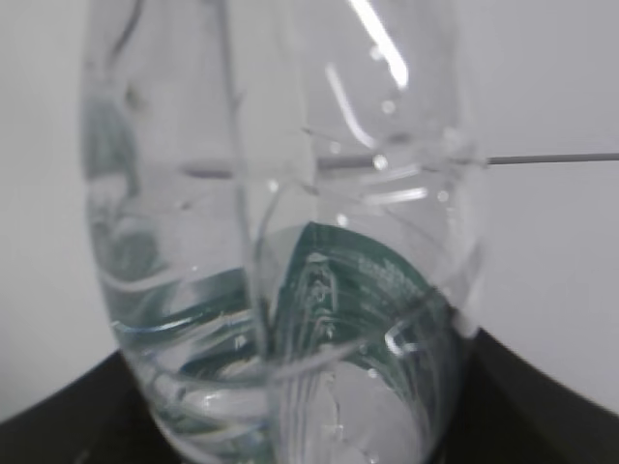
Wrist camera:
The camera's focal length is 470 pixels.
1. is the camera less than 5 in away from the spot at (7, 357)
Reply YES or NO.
NO
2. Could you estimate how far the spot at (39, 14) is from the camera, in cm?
28.7
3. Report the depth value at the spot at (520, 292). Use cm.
30.2
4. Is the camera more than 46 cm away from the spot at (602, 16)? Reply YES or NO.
NO
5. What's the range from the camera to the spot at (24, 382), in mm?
256
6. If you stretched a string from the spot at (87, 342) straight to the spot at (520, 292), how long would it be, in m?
0.285
